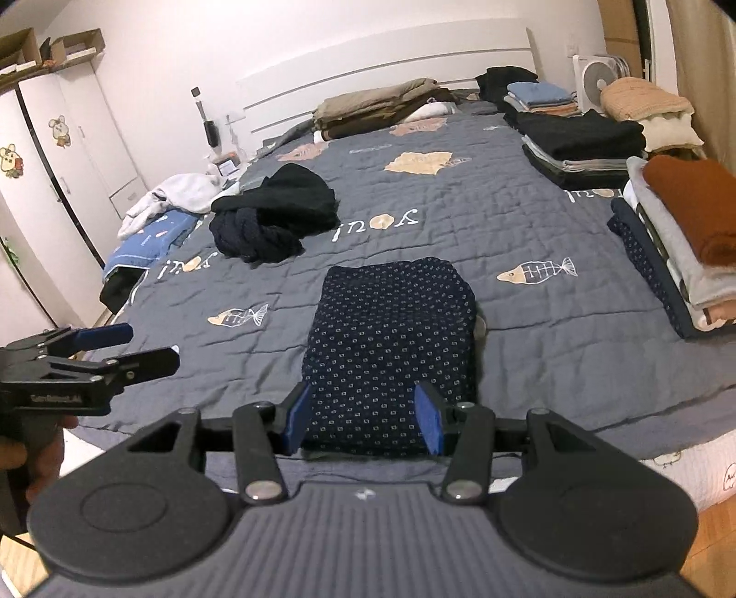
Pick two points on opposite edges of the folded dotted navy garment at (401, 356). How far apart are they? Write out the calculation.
Physical size ≈ 21.5 cm
Endpoints: (304, 356), (477, 357)
Apparent size = √((477 - 304)² + (357 - 356)²) = 173 px
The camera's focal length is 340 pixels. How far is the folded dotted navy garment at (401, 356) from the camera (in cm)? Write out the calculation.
Distance from the camera = focal length · physical size / apparent size = 340 · 21.5 / 173 = 42.3 cm
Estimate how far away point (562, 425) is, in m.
0.08
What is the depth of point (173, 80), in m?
1.60
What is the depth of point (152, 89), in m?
1.63
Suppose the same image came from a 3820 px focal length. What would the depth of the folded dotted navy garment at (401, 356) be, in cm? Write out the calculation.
Distance from the camera = focal length · physical size / apparent size = 3820 · 21.5 / 173 = 474.7 cm
